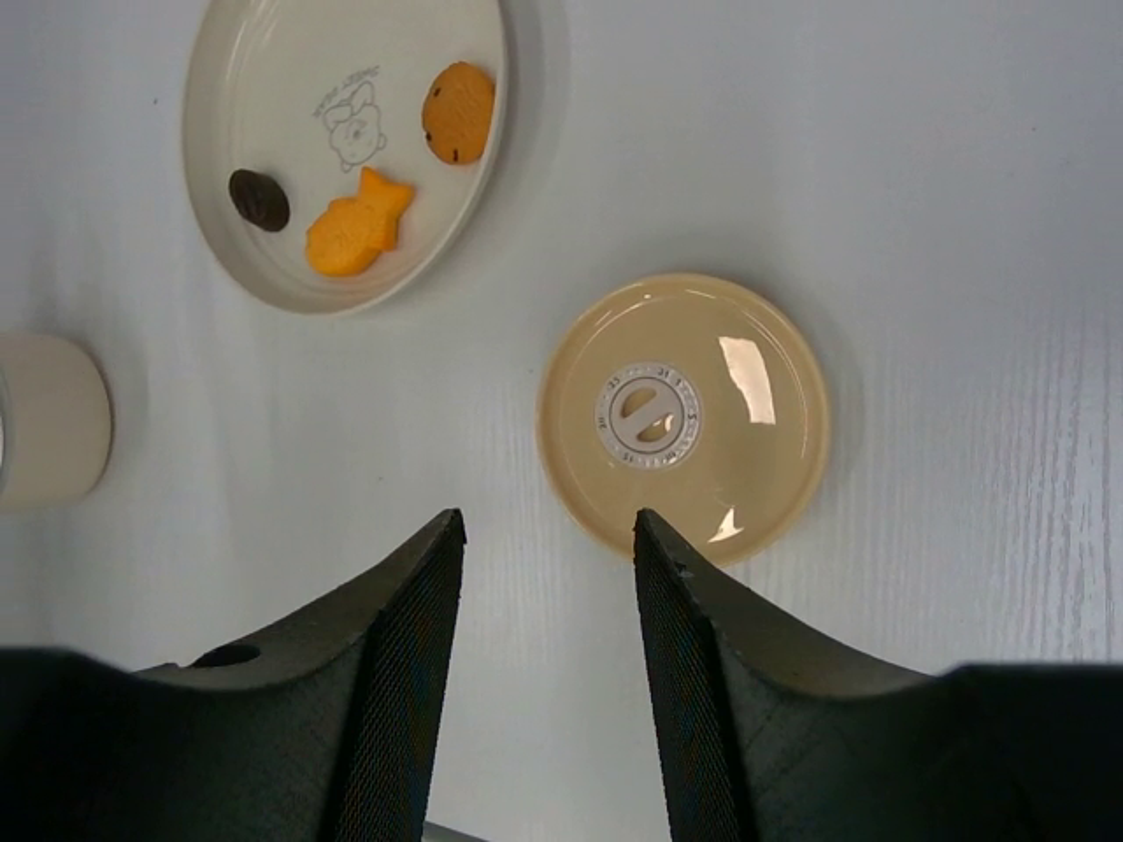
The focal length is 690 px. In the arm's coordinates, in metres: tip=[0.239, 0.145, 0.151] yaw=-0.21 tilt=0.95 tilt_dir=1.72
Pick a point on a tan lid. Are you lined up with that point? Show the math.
Tan lid: pixel (685, 411)
Going straight down, the gripper lands at: (696, 477)
Offset right in the picture ~ -0.004 m
Offset up in the picture ~ 0.026 m
Picture right, in the arm's axes = (cos(yaw), sin(yaw)) = (cos(-0.21), sin(-0.21)) = (0.978, -0.208)
Picture up, in the arm's axes = (-sin(yaw), cos(yaw)) = (0.208, 0.978)
Move = offset right * picture right + offset up * picture up = -0.004 * (0.978, -0.208) + 0.026 * (0.208, 0.978) = (0.001, 0.026) m
New position = tip + move = (0.239, 0.145) + (0.001, 0.026) = (0.240, 0.171) m
Distance to move = sqrt(0.001**2 + 0.026**2) = 0.026 m
Lined up (within 0.02 m)? 0.026 >= 0.02, so no
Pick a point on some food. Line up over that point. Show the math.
Food: pixel (458, 109)
Going straight down, the gripper lands at: (696, 477)
Offset right in the picture ~ -0.105 m
Offset up in the picture ~ 0.160 m
Picture right, in the arm's axes = (cos(yaw), sin(yaw)) = (cos(-0.21), sin(-0.21)) = (0.978, -0.208)
Picture up, in the arm's axes = (-sin(yaw), cos(yaw)) = (0.208, 0.978)
Move = offset right * picture right + offset up * picture up = -0.105 * (0.978, -0.208) + 0.160 * (0.208, 0.978) = (-0.069, 0.178) m
New position = tip + move = (0.239, 0.145) + (-0.069, 0.178) = (0.170, 0.323) m
Distance to move = sqrt((-0.069)**2 + 0.178**2) = 0.191 m
Lined up before the move (within 0.02 m)? 0.191 >= 0.02, so no
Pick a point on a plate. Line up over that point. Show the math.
Plate: pixel (306, 88)
Going straight down, the gripper lands at: (696, 477)
Offset right in the picture ~ -0.202 m
Offset up in the picture ~ 0.192 m
Picture right, in the arm's axes = (cos(yaw), sin(yaw)) = (cos(-0.21), sin(-0.21)) = (0.978, -0.208)
Picture up, in the arm's axes = (-sin(yaw), cos(yaw)) = (0.208, 0.978)
Move = offset right * picture right + offset up * picture up = -0.202 * (0.978, -0.208) + 0.192 * (0.208, 0.978) = (-0.158, 0.230) m
New position = tip + move = (0.239, 0.145) + (-0.158, 0.230) = (0.081, 0.375) m
Distance to move = sqrt((-0.158)**2 + 0.230**2) = 0.279 m
Lined up before the move (within 0.02 m)? 0.279 >= 0.02, so no
